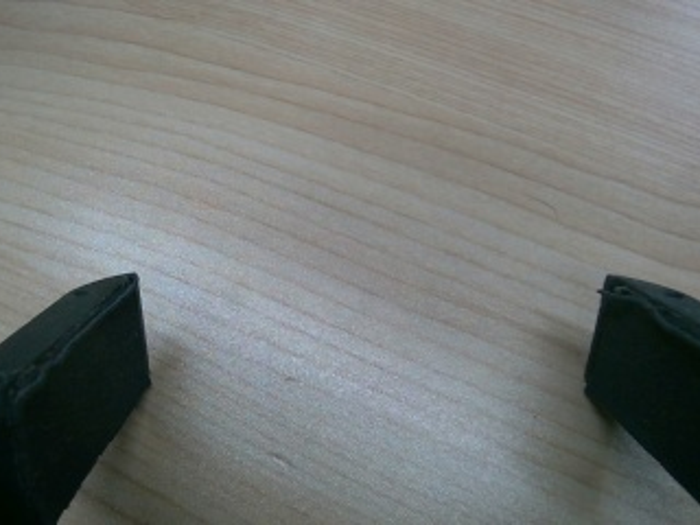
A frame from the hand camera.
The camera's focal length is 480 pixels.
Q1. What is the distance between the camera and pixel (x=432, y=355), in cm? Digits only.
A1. 10.0

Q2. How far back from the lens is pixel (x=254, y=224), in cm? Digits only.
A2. 11.3

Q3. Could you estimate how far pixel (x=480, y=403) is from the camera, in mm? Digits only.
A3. 96

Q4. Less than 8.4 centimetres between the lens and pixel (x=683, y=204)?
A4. Nope

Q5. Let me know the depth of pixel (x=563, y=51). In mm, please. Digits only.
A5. 143

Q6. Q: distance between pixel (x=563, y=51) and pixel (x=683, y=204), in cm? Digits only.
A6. 5.6

